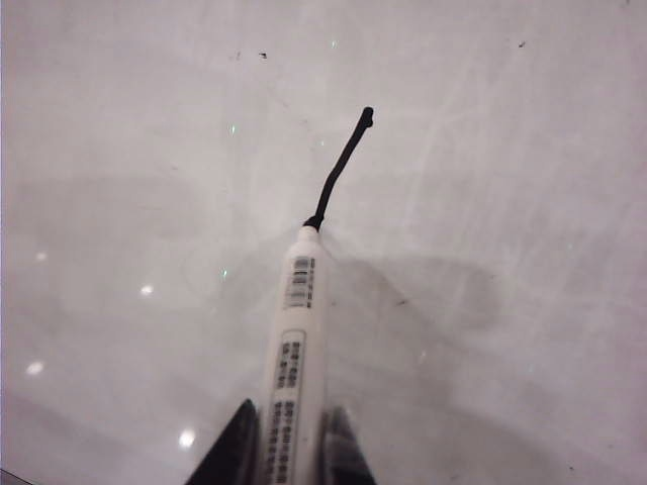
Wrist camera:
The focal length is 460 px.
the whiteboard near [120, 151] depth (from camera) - 18.6 centimetres
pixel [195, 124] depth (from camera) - 17.2 centimetres
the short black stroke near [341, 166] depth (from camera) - 16.1 centimetres
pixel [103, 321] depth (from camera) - 22.4 centimetres
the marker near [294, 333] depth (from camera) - 11.4 centimetres
